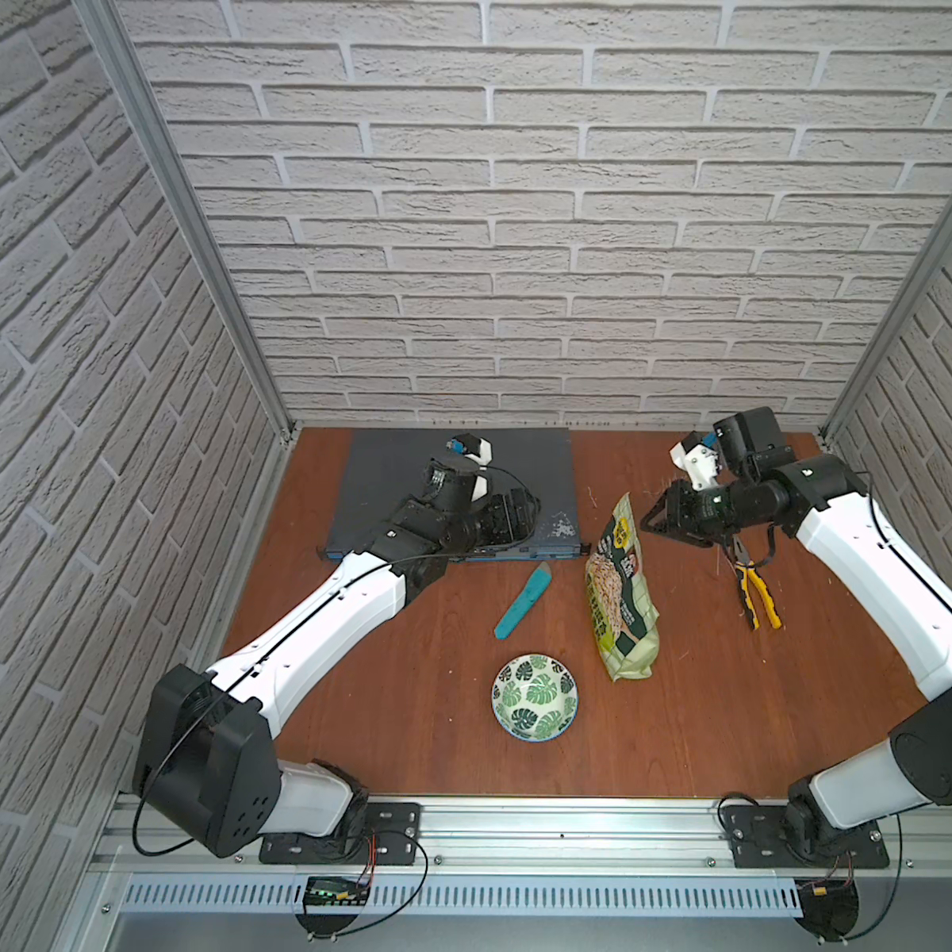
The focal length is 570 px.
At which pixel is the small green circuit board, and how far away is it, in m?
(331, 892), 0.730 m
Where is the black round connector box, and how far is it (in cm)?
(831, 906), 71.3 cm
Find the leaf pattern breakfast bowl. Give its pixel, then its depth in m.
(534, 696), 0.862 m
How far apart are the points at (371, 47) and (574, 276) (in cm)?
43.6
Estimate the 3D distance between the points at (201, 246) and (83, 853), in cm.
87.4
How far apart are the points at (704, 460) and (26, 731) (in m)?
0.845
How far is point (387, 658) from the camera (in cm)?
91.5
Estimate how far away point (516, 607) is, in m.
0.957
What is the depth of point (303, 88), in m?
0.782
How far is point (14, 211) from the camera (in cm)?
60.2
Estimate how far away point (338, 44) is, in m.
0.742
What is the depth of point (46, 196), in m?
0.644
